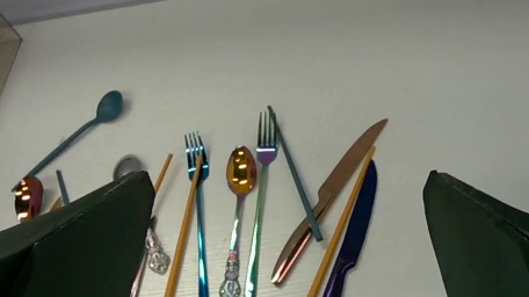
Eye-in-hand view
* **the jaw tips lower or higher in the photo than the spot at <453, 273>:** higher
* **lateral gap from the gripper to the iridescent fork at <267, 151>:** 2.1 centimetres to the left
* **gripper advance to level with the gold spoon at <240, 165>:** 20.0 centimetres
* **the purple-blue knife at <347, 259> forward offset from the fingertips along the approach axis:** 9.8 centimetres
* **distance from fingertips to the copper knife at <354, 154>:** 35.1 centimetres
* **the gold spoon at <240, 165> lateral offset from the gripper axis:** 4.8 centimetres to the left
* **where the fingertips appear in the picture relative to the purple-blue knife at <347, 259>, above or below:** above
